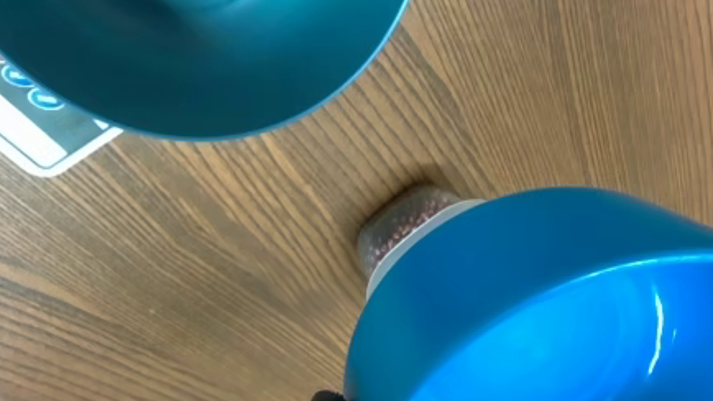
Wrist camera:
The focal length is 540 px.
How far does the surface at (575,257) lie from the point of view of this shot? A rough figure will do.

0.07m

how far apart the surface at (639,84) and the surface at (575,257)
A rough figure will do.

0.45m

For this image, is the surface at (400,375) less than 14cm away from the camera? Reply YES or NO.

YES

